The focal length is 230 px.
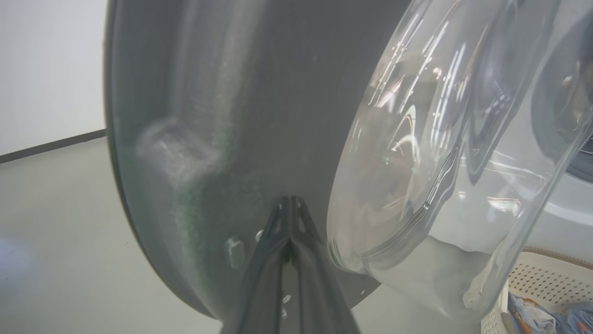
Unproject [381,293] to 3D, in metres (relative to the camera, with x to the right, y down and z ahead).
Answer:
(0.201, 0.305, 0.518)

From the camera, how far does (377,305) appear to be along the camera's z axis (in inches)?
19.66

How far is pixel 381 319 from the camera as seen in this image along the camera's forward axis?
18.82 inches

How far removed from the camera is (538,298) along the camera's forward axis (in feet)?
1.470

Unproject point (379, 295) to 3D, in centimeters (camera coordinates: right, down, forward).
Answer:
(19.3, 30.8, 51.5)

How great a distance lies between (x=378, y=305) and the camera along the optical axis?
49.9 cm

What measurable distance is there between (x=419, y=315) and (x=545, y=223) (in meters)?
0.304

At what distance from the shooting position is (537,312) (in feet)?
1.316

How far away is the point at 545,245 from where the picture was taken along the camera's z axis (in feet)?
1.381

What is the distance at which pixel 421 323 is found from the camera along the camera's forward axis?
0.465 metres

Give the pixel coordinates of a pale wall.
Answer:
(47, 61)

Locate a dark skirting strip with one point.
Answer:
(51,145)

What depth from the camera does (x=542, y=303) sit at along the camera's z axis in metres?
0.443
